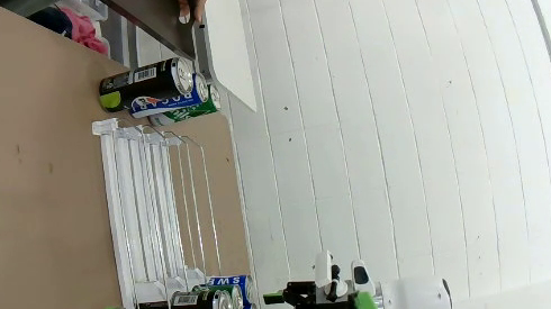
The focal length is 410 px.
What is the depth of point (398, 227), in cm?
200.4
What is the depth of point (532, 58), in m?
1.839
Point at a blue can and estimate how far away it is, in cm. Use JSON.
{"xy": [143, 107], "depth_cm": 62.3}
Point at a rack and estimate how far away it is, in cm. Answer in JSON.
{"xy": [155, 200], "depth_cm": 69.8}
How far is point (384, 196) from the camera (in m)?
2.028
